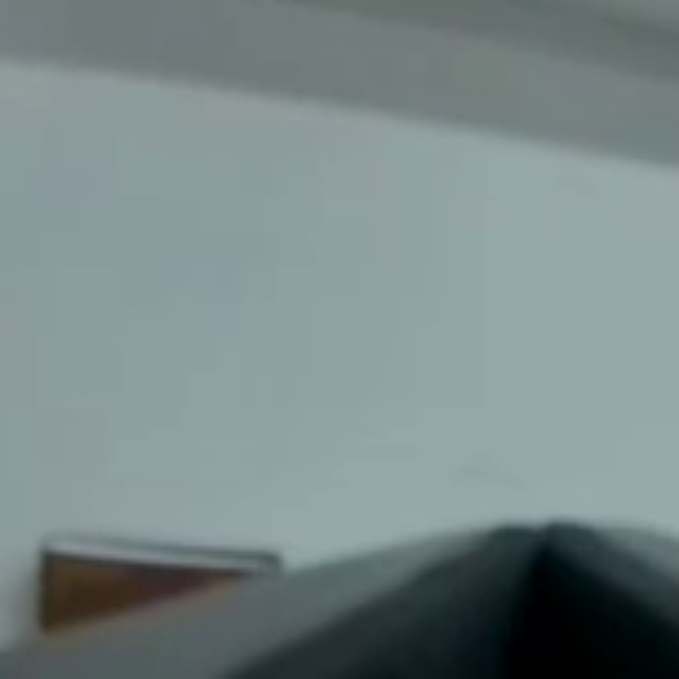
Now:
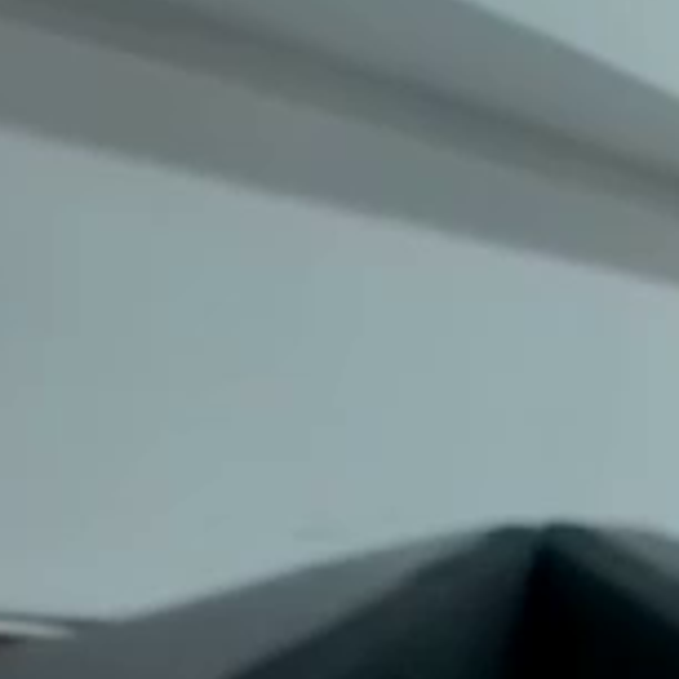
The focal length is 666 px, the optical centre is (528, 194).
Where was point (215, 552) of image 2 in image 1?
[370, 496]
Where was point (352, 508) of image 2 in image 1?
[517, 453]
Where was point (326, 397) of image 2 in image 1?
[486, 335]
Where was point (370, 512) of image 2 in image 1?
[536, 458]
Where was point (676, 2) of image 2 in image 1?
out of view
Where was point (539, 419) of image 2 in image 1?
out of view
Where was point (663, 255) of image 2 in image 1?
out of view
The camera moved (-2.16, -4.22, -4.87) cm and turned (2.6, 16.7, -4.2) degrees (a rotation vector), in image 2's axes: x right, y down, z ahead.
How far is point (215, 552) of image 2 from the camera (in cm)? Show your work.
Same point in image 1: (370, 496)
Lens distortion: too large to triangulate
Estimated depth ≈ 43.8 cm
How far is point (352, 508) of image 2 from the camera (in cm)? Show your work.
Same point in image 1: (517, 453)
Lens distortion: too large to triangulate
Estimated depth ≈ 51.4 cm
